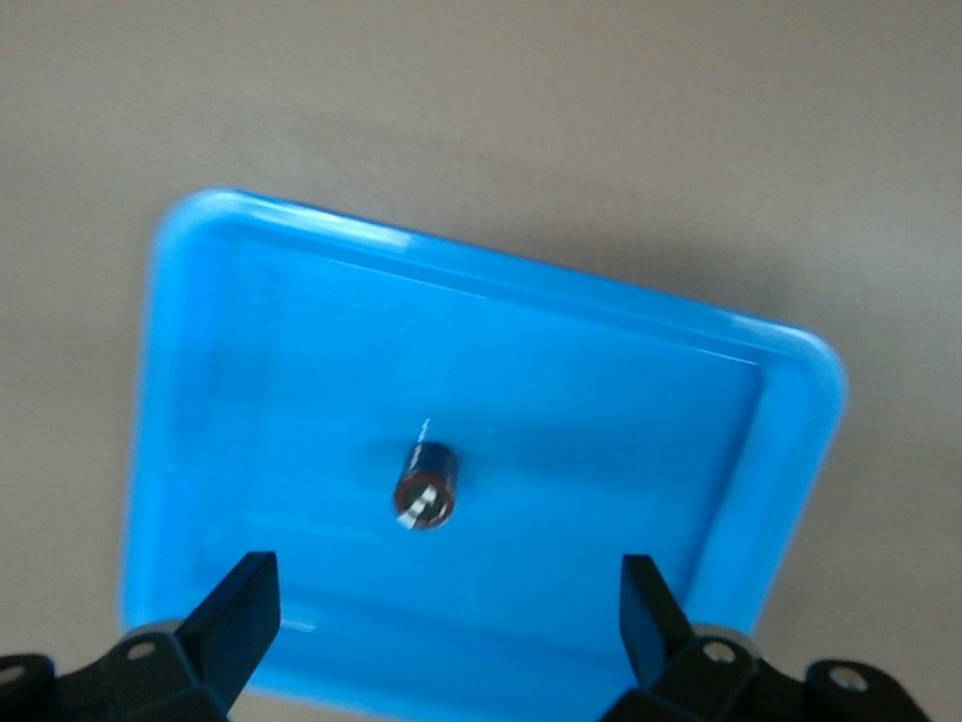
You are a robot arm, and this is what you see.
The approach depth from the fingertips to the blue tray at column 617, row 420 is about 0.151 m.
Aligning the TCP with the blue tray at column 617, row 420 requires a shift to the right.
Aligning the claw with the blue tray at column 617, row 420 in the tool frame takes 0.080 m right and 0.021 m up.
